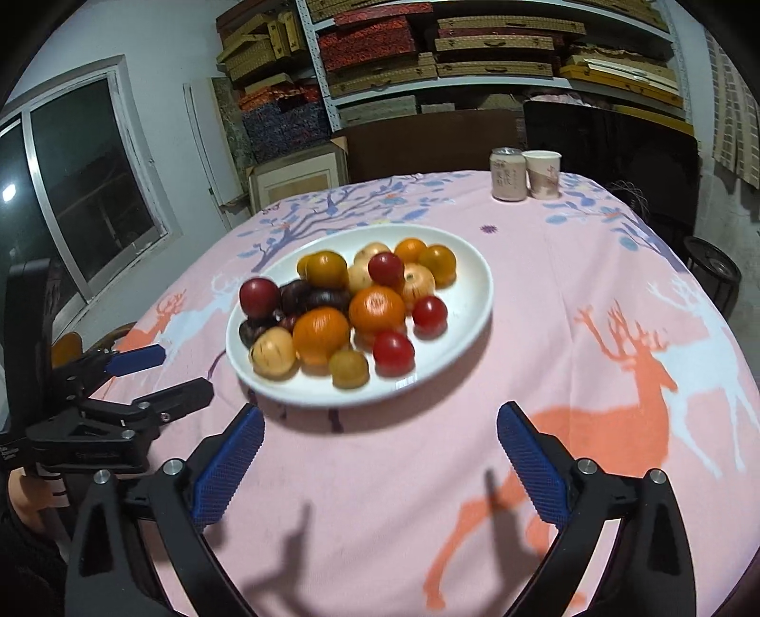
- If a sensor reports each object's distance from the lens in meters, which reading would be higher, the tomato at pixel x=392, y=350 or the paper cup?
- The paper cup.
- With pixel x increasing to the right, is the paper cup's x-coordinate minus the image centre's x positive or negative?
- Positive.
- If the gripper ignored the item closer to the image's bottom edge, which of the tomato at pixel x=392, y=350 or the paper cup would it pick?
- The paper cup.
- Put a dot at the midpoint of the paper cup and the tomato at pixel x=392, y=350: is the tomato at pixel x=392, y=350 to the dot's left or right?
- Left.
